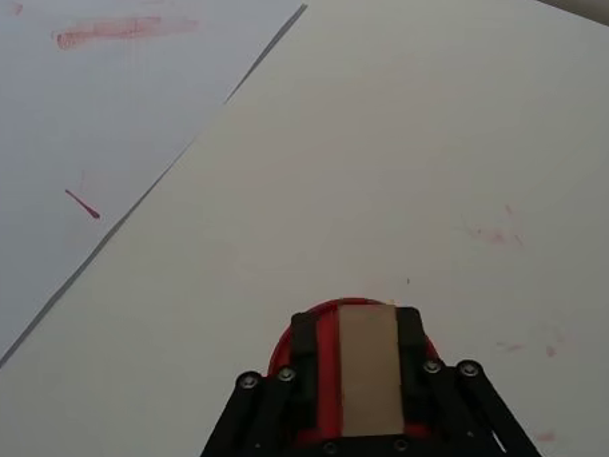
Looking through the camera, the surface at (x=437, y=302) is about 22.6 centimetres away.
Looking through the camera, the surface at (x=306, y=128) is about 26.7 centimetres away.
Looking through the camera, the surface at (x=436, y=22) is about 31.1 centimetres away.
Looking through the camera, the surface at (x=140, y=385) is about 20.4 centimetres away.
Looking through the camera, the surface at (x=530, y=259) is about 23.9 centimetres away.
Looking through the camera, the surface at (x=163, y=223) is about 23.7 centimetres away.
